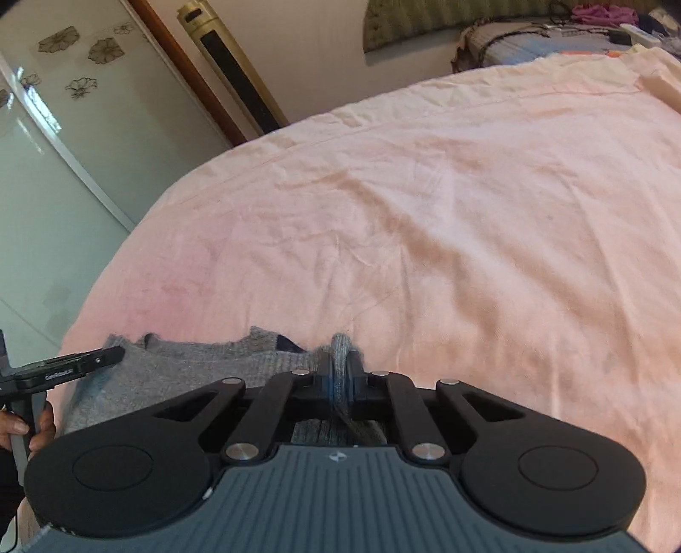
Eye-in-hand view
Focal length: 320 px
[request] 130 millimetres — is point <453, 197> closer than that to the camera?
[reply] nope
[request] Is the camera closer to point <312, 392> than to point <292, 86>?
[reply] yep
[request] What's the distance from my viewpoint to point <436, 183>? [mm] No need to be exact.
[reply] about 212 millimetres
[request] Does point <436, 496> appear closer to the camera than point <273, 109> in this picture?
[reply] yep
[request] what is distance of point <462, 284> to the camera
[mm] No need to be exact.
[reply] about 153 millimetres
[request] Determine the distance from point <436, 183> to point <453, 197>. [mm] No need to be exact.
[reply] about 23 millimetres
